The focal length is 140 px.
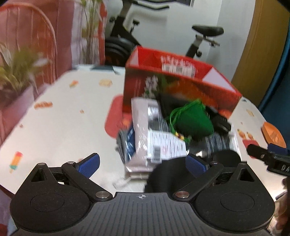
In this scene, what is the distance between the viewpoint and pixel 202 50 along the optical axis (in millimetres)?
1095

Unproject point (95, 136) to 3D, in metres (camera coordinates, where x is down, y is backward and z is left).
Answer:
(0.032, -0.278, 0.101)

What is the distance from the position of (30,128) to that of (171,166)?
0.33 m

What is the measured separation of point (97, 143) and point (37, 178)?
0.649 feet

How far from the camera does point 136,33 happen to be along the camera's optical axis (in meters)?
1.05

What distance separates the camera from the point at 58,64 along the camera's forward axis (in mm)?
405

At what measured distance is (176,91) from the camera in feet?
0.97

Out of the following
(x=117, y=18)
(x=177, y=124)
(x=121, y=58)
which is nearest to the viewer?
(x=177, y=124)

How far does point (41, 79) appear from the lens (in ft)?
1.08

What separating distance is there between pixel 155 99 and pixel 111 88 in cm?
18.6

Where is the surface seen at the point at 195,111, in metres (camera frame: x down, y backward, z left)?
(-0.018, -0.229, -0.094)

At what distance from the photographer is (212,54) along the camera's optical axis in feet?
3.34

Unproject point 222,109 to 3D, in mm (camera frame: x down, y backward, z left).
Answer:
(-34, -316, -214)

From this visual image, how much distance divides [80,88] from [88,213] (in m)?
0.43

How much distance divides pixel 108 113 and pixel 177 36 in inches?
43.61

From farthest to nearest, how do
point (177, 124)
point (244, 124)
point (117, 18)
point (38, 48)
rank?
point (117, 18), point (244, 124), point (38, 48), point (177, 124)

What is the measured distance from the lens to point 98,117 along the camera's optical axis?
32.4 centimetres

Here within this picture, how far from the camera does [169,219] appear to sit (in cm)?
4.4

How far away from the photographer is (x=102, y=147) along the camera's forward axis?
26.3 centimetres

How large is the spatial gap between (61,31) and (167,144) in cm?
50.4

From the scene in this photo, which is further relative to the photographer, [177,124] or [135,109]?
[135,109]

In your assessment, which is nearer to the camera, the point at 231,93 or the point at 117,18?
the point at 231,93

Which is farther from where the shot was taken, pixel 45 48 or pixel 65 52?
pixel 65 52
